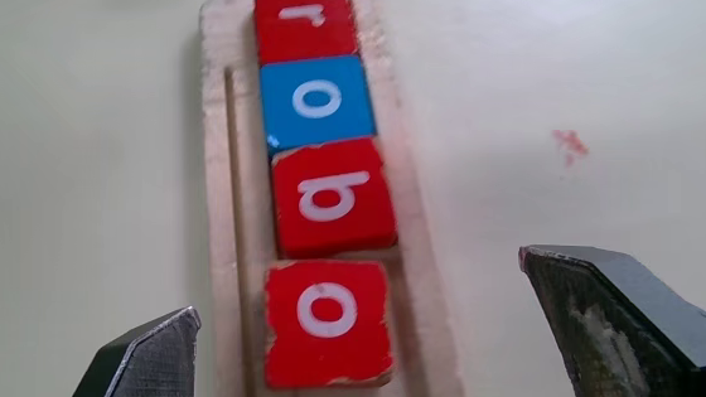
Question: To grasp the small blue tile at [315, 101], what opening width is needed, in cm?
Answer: ~3.1 centimetres

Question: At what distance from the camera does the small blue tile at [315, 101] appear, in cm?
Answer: ~14.4 centimetres

